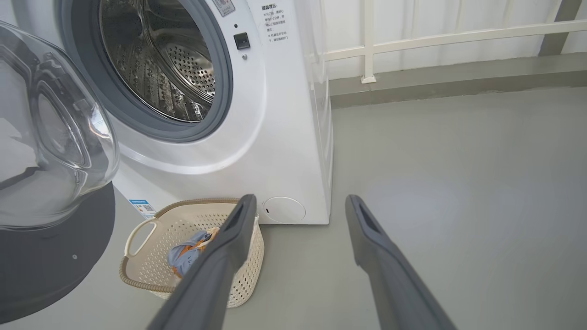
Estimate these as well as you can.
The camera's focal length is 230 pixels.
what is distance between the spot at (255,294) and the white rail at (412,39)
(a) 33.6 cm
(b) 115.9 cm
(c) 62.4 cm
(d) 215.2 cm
(b) 115.9 cm
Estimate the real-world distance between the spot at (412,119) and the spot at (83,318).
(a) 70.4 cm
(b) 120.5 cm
(b) 120.5 cm
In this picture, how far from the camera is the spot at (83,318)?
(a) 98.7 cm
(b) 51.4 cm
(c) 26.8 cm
(b) 51.4 cm
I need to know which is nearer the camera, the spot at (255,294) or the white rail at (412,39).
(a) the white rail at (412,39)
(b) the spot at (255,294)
(b) the spot at (255,294)
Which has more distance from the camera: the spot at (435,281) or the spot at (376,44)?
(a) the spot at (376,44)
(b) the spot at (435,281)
(a) the spot at (376,44)
